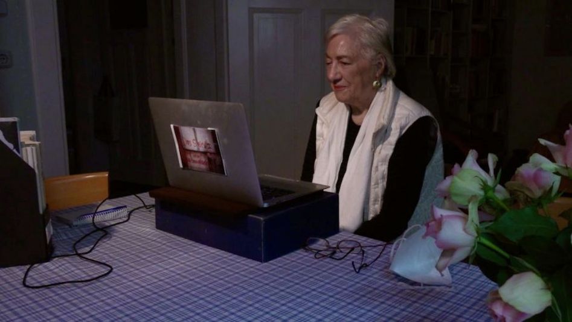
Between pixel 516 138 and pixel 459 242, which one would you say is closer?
pixel 459 242

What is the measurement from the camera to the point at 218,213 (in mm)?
1177

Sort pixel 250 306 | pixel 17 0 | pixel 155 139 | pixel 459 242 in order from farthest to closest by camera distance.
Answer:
pixel 155 139 → pixel 17 0 → pixel 250 306 → pixel 459 242

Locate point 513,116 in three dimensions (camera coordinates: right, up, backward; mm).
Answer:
(2376, 463, -5703)

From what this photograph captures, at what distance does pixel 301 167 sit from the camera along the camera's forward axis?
3.24 m

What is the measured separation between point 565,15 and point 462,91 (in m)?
1.13

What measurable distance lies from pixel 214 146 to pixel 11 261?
0.48 meters

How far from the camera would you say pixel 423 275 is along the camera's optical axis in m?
0.99

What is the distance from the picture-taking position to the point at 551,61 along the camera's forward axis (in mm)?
5227

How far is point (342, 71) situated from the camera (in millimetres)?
1848

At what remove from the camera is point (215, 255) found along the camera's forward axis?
3.87ft

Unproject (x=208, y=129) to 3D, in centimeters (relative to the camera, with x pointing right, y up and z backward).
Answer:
(-16, 7, -116)

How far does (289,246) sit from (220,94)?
2.00 m

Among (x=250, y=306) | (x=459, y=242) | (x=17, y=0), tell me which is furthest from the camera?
(x=17, y=0)

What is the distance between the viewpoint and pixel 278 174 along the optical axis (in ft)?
10.4

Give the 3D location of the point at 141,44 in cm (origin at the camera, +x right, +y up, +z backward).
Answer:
(-114, 91, -429)

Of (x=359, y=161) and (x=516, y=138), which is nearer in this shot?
(x=359, y=161)

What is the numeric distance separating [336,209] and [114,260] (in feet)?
1.70

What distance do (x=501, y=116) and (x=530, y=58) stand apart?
2.09ft

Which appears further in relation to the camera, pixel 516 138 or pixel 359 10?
pixel 516 138

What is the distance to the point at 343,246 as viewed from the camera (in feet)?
4.00

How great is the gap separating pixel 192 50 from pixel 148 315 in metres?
2.55

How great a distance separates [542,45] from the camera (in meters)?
5.29
